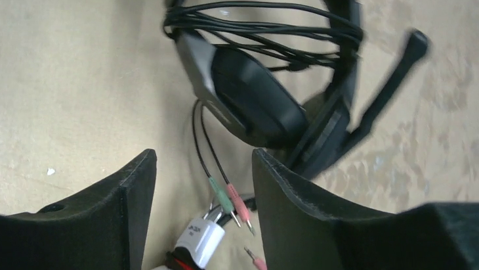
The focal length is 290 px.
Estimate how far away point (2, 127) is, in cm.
21.7
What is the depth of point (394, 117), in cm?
36.5
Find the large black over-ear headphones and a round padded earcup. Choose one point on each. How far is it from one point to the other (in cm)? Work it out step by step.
Large black over-ear headphones: at (302, 133), depth: about 19.1 cm
Round padded earcup: at (252, 94), depth: about 18.0 cm
Offset across the image: about 4.3 cm
Depth offset = 19.1 - 18.0 = 1.1 cm
Straight-line distance = sqrt(offset across the image^2 + depth offset^2) = sqrt(4.3^2 + 1.1^2) = 4.4 cm
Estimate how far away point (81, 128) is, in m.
0.237
